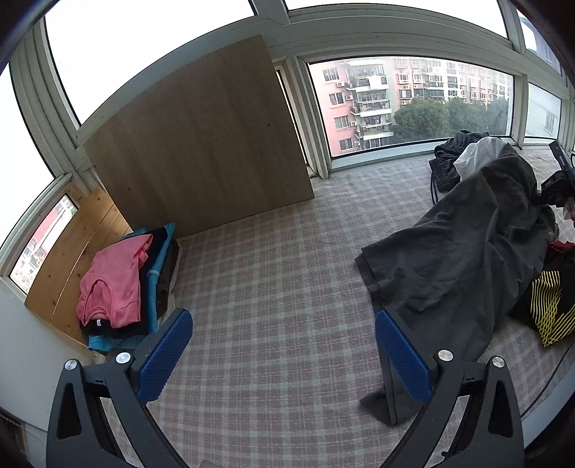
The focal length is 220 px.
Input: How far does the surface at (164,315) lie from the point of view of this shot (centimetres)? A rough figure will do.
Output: About 40 centimetres
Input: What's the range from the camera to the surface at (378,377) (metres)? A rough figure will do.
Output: About 0.25 metres
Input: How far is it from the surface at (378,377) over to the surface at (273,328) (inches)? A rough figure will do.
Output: About 7 inches
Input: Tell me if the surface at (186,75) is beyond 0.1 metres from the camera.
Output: Yes
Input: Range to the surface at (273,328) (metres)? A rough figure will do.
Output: About 0.35 metres
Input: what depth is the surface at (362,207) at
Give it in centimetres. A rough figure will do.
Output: About 47 centimetres
